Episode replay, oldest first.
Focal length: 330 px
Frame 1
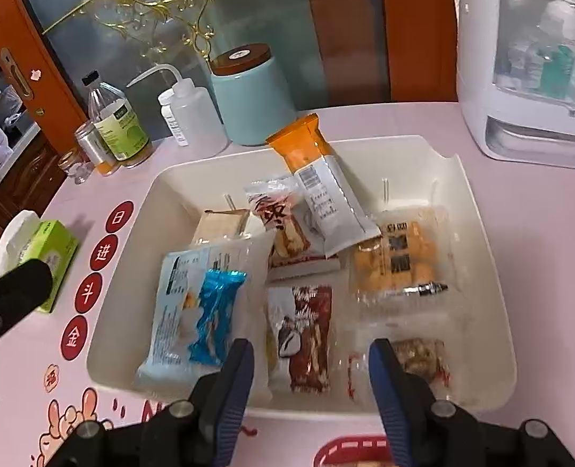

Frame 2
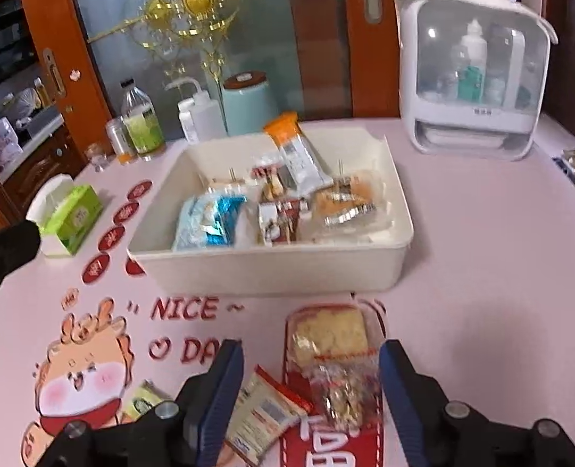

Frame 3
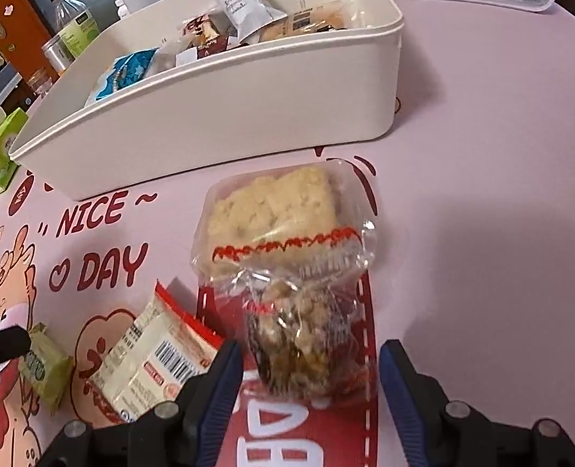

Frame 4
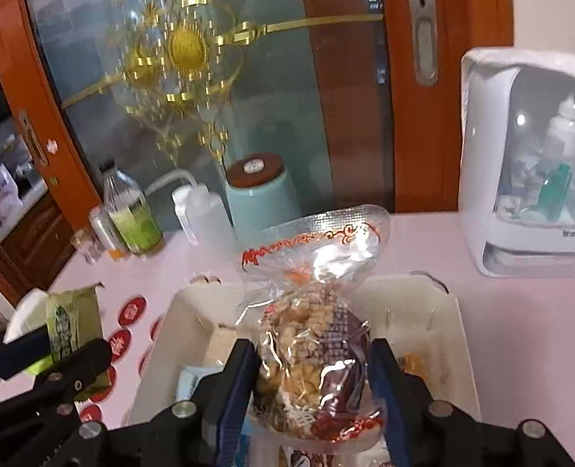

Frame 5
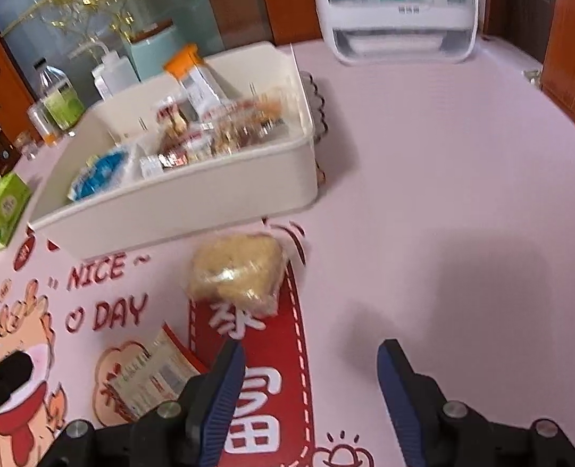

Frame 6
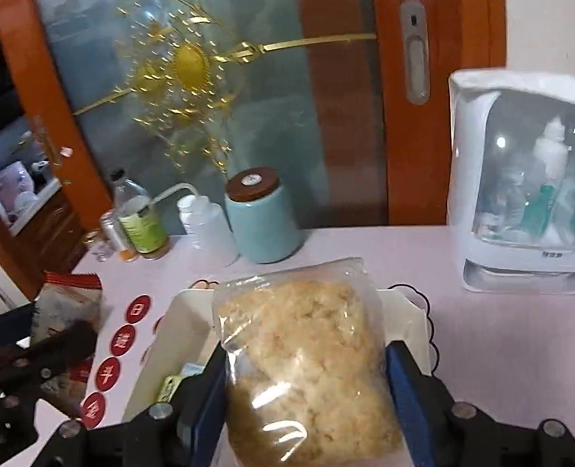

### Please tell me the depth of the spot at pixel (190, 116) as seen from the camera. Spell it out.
fifty-four centimetres

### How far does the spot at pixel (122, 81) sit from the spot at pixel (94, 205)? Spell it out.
thirty-three centimetres

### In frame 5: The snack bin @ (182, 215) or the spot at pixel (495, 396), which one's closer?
the spot at pixel (495, 396)

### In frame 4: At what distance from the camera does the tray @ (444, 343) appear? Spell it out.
twenty-nine centimetres

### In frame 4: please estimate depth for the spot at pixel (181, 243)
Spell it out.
sixty centimetres

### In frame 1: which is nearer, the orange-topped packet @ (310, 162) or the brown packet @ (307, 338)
the brown packet

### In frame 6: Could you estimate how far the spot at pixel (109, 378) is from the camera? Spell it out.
forty-two centimetres

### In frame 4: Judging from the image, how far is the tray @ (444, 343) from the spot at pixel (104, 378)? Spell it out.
thirty-one centimetres

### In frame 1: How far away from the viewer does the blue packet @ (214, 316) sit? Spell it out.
twenty-three centimetres

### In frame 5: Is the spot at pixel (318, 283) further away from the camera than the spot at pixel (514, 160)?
no

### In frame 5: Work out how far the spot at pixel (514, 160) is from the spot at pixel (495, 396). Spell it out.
twenty-six centimetres

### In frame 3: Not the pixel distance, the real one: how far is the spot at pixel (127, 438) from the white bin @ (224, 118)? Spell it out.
seventeen centimetres

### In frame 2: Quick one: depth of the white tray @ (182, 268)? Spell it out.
thirty-four centimetres

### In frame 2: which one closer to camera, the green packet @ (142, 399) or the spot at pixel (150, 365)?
the green packet @ (142, 399)

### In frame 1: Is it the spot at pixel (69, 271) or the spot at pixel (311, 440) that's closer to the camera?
the spot at pixel (311, 440)

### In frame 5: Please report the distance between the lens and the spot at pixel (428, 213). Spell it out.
twenty-eight centimetres

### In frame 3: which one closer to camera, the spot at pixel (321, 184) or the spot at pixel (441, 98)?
the spot at pixel (321, 184)

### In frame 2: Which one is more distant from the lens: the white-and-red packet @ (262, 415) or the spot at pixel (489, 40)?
the spot at pixel (489, 40)

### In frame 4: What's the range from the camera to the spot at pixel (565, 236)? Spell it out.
twenty-nine centimetres

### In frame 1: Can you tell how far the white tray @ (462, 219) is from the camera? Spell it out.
twenty-five centimetres

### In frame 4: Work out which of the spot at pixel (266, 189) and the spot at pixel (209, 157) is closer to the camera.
the spot at pixel (266, 189)

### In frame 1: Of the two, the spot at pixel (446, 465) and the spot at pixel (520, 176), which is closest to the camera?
the spot at pixel (446, 465)

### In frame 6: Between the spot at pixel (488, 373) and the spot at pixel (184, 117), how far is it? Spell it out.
sixty-two centimetres

